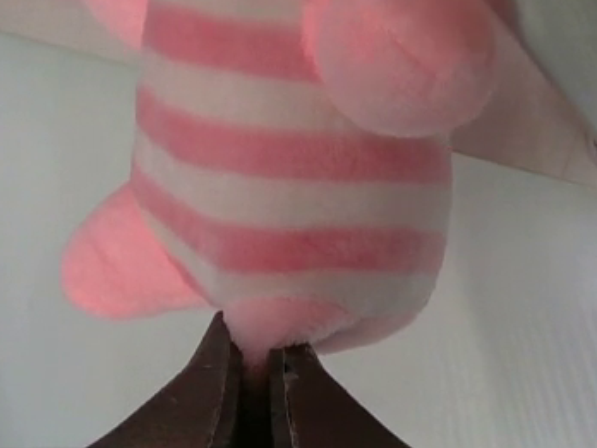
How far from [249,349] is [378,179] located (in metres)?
0.038

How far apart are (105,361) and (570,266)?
23.1cm

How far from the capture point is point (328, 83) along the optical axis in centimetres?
11.6

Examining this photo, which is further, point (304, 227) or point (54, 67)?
point (54, 67)

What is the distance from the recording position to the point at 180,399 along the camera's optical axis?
0.306 ft

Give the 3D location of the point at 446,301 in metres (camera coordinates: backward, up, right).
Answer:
(-0.256, -0.029, 0.056)

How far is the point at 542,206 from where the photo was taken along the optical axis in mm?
241

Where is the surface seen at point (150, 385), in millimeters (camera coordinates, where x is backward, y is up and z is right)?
(-329, -80, -73)

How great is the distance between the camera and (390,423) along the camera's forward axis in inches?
10.34

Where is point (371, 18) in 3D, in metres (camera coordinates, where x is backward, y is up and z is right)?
(-0.109, 0.033, 0.012)

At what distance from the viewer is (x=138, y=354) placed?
0.335 meters

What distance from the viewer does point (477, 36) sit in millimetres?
110

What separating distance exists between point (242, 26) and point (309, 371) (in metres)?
0.060

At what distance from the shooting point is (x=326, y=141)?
118 millimetres

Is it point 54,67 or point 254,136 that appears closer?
point 254,136

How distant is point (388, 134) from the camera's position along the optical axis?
120mm

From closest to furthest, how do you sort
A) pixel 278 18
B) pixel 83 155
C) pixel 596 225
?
pixel 278 18
pixel 596 225
pixel 83 155

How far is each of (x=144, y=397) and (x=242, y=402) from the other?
0.833 feet

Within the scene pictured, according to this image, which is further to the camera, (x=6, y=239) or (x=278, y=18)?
(x=6, y=239)

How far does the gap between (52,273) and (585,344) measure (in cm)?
27.7

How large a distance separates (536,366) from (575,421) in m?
0.022

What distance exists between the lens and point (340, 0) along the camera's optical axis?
0.365ft

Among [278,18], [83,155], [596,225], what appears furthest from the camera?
[83,155]
